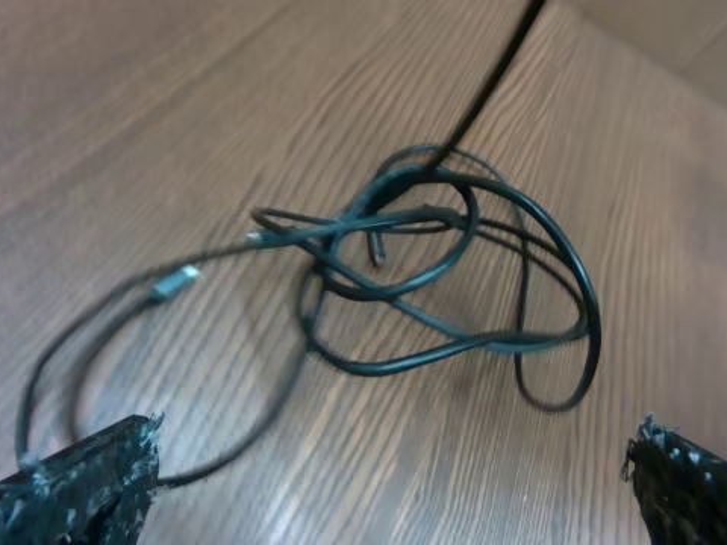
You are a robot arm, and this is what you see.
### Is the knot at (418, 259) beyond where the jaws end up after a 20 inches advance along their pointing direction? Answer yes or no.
no

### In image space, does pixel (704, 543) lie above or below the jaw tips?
below

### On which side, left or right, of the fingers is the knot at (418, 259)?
right

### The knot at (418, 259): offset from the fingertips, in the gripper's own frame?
0.5 inches right, 3.2 inches down, 10.5 inches forward

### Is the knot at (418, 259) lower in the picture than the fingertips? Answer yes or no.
no

